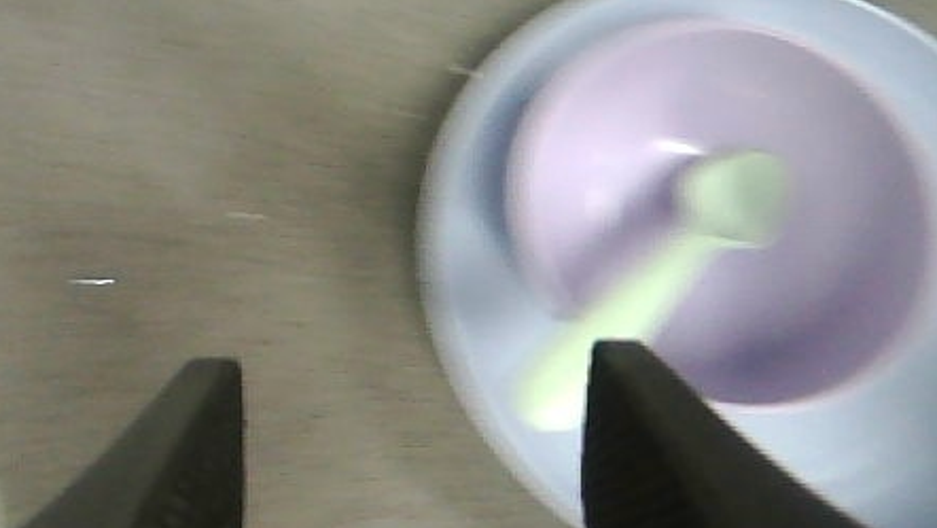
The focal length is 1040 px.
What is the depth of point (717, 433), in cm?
9.5
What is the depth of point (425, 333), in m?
0.400
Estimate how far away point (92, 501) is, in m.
0.084
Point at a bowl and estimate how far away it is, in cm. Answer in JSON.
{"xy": [793, 317], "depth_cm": 37.4}
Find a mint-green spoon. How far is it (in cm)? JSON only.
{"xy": [732, 194], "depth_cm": 39.1}
